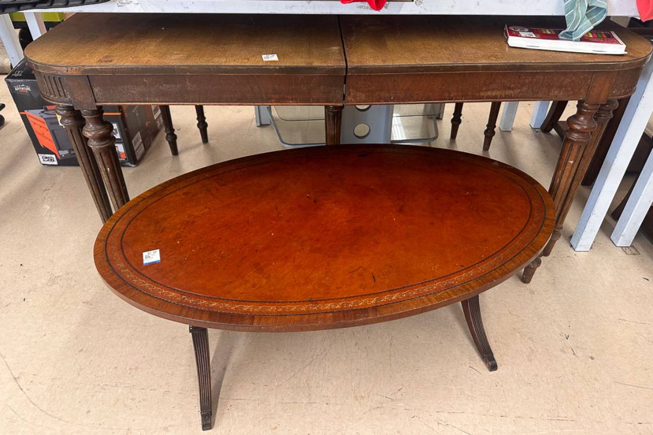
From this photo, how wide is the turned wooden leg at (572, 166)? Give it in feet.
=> About 0.3 feet
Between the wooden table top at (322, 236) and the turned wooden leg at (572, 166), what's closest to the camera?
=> The wooden table top
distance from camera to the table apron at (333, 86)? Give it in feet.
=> About 5.5 feet
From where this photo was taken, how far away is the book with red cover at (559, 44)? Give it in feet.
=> About 5.6 feet
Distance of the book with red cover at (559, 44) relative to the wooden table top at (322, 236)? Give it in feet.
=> About 2.6 feet
